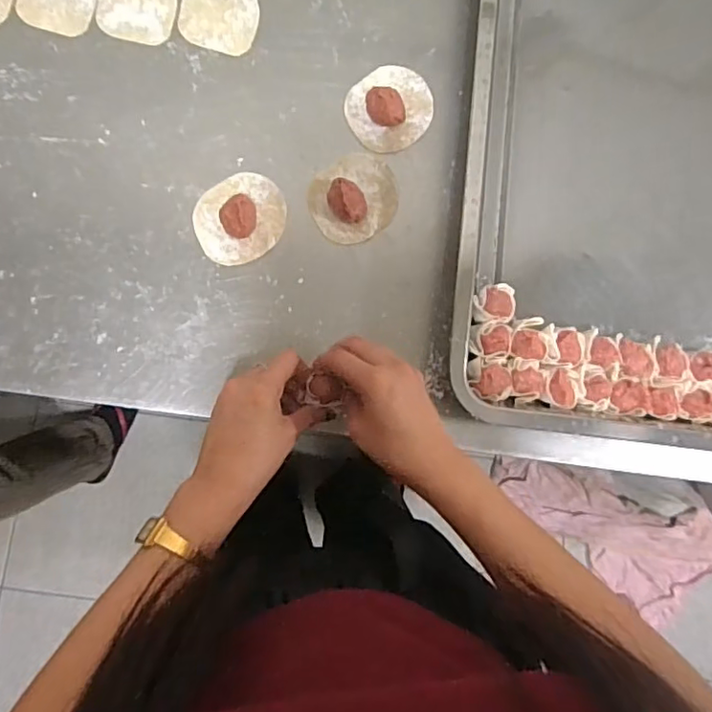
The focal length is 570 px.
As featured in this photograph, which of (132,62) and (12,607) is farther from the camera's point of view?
(12,607)

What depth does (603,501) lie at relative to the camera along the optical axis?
124.2 cm

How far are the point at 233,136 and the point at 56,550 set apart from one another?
1.038 meters

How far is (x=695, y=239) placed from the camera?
0.548 m

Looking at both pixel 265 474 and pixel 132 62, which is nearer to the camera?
pixel 265 474

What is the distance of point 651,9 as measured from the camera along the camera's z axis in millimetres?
567

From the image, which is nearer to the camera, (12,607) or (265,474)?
(265,474)

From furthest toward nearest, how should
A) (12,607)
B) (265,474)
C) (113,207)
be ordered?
(12,607), (113,207), (265,474)

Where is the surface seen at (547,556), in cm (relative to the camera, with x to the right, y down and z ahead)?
(11.6, 12.1, 38.0)

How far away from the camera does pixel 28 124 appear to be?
483 millimetres

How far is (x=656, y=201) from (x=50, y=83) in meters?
0.583

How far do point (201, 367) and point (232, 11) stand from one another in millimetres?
339

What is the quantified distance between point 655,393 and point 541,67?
317mm

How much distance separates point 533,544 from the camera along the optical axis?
0.383 metres

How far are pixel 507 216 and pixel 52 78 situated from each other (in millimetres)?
445

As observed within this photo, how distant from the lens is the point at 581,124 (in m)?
0.539

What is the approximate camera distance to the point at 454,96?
52.6 centimetres

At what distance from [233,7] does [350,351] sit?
35.7cm

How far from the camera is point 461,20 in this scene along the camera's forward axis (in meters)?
0.534

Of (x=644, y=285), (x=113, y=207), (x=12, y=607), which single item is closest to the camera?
(x=113, y=207)

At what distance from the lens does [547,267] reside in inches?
20.51

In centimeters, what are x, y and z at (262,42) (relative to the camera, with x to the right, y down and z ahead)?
(-9.1, -30.2, 50.8)

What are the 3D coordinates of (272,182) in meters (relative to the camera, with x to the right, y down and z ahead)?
(-0.079, -0.162, 0.502)
